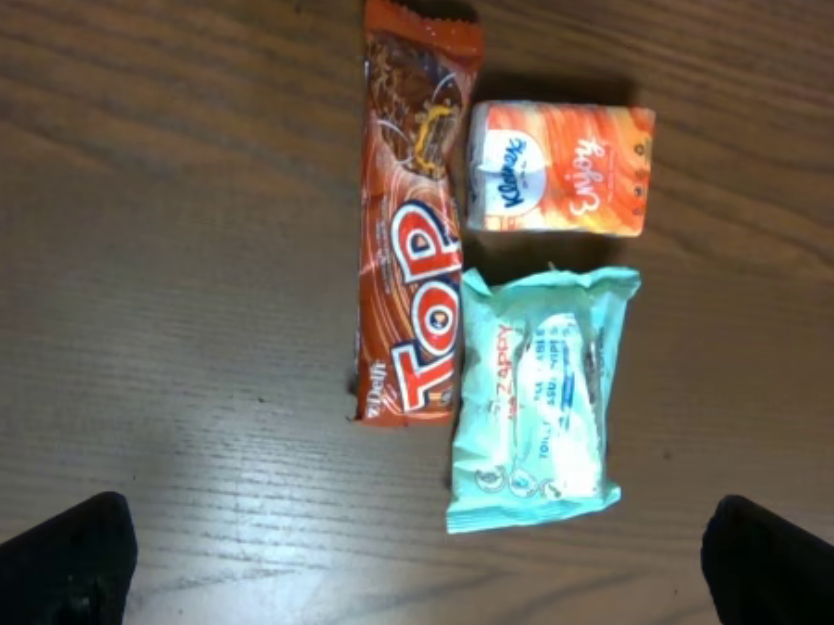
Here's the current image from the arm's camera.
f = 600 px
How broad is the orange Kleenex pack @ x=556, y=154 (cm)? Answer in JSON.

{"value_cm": 5.0}

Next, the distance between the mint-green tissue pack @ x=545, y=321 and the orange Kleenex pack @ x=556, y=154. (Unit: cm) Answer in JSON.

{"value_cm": 6.8}

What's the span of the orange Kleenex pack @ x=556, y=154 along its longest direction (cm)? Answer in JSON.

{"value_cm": 7.5}

